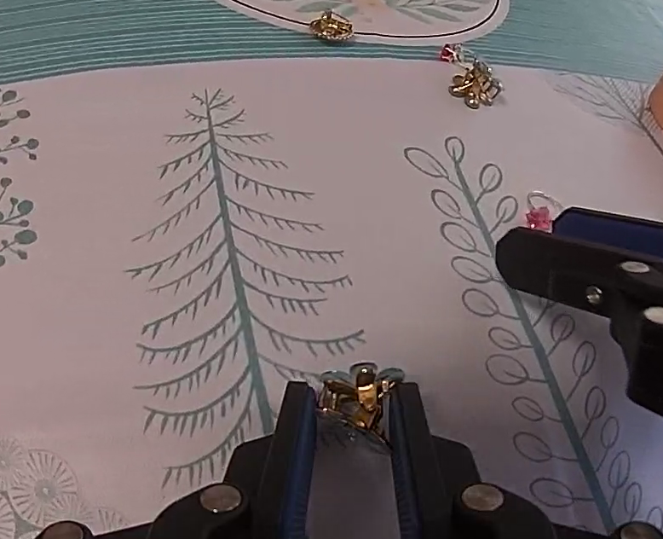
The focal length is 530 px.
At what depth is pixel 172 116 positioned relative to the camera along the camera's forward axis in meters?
0.18

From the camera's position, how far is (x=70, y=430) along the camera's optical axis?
0.12 meters

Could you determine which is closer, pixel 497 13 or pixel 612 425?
pixel 612 425

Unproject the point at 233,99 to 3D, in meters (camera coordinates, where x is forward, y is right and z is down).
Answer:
(0.185, -0.037, -0.063)

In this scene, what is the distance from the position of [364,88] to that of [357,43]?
0.03 m

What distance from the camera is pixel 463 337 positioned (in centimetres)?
15.1

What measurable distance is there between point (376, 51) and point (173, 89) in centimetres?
9.1

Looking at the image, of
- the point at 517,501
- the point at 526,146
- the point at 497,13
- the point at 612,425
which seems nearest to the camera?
the point at 517,501

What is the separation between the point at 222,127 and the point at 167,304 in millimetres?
70

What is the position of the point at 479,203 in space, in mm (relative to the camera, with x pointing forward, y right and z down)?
(179, 52, -23)

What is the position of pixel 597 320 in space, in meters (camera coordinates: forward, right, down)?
(0.162, 0.091, 0.018)

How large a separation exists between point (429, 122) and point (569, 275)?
3.67 inches

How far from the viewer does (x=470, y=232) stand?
0.563 ft

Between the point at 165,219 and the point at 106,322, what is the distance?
1.48 inches

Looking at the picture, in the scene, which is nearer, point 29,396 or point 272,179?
point 29,396

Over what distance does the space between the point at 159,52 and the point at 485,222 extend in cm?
14.4

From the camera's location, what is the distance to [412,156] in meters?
0.18

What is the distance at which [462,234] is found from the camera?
17.1cm

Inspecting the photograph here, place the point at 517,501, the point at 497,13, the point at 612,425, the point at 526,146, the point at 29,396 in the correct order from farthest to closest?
1. the point at 497,13
2. the point at 526,146
3. the point at 612,425
4. the point at 29,396
5. the point at 517,501

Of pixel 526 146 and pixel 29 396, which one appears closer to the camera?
pixel 29 396

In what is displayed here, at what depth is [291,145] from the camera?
0.583 feet

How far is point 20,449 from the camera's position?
11.1 cm

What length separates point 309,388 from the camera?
114 millimetres
